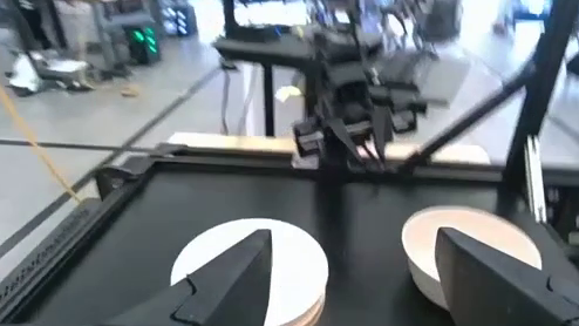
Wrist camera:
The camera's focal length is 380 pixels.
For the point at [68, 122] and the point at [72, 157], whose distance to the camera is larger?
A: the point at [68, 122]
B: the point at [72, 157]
A: the point at [68, 122]

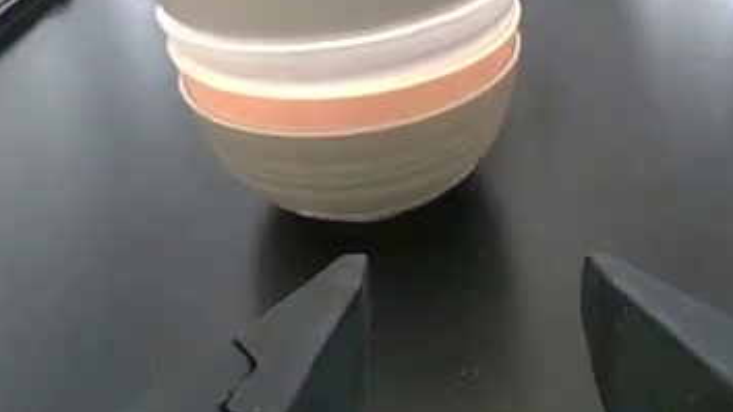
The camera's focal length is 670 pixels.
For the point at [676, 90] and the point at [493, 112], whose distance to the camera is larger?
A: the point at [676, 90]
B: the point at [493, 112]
A: the point at [676, 90]

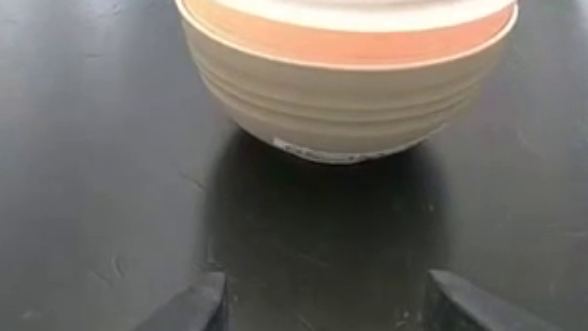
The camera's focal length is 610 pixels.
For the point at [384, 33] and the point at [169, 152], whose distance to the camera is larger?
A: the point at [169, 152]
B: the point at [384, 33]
A: the point at [169, 152]

